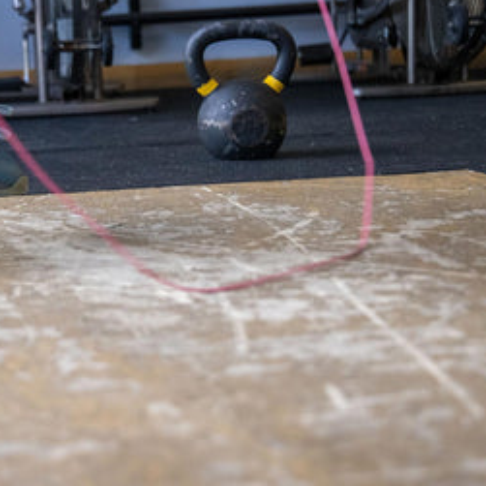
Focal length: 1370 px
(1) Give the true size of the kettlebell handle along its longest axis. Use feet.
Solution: 0.6
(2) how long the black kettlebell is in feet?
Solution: 0.8
